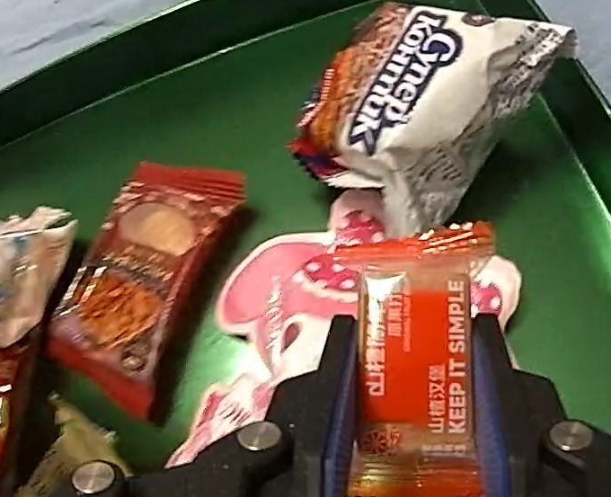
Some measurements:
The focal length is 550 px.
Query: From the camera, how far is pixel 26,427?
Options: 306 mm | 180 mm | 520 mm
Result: 180 mm
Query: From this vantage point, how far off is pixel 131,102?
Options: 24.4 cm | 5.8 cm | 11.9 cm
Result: 24.4 cm
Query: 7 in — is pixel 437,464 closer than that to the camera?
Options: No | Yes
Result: Yes
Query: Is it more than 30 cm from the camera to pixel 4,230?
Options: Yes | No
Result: No
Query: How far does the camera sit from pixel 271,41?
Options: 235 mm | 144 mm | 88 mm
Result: 235 mm
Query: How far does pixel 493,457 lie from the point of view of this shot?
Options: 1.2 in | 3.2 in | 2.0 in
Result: 3.2 in
